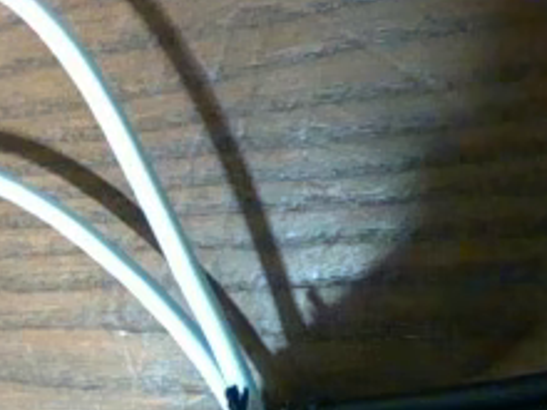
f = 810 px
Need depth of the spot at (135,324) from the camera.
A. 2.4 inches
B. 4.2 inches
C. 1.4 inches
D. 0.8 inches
B
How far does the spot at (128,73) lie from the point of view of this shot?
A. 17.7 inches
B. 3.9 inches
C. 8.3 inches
B
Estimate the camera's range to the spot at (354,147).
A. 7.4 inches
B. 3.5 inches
B
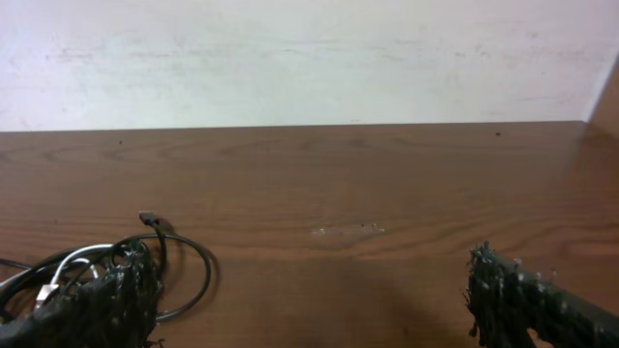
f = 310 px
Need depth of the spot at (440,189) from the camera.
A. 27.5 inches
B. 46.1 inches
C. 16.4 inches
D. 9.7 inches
C
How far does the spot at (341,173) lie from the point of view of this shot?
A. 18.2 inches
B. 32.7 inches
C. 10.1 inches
A
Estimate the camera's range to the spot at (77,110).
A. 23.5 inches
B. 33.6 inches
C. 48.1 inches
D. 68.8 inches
A
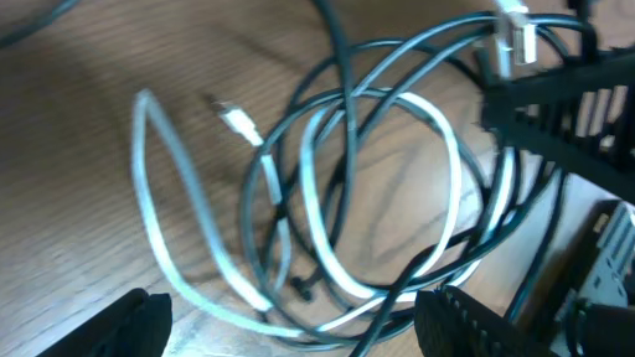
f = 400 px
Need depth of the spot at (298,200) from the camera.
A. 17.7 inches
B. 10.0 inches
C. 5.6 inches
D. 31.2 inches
B
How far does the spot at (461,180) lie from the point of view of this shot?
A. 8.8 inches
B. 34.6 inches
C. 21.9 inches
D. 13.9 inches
D
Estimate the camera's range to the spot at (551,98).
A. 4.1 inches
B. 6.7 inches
B
